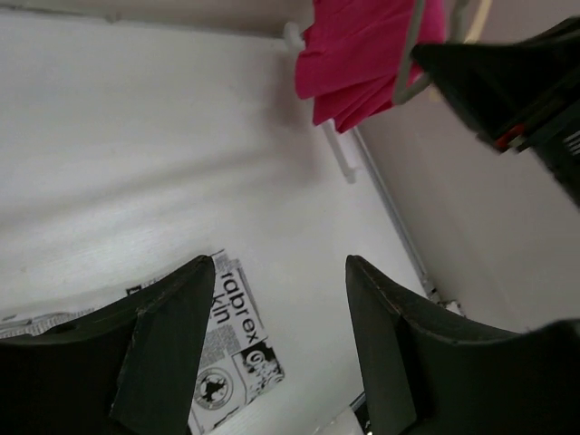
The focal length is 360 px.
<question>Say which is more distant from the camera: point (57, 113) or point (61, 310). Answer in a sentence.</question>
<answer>Point (57, 113) is deeper.</answer>
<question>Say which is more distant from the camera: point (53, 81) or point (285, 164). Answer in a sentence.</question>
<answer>Point (285, 164) is deeper.</answer>
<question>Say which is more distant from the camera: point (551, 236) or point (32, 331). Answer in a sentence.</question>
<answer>Point (551, 236) is deeper.</answer>
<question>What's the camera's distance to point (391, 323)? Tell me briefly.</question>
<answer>Looks like 8.0 cm.</answer>
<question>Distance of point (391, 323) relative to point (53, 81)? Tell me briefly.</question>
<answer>Roughly 55.4 cm in a straight line.</answer>
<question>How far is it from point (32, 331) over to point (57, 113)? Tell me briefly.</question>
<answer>About 27.6 cm, straight-line.</answer>
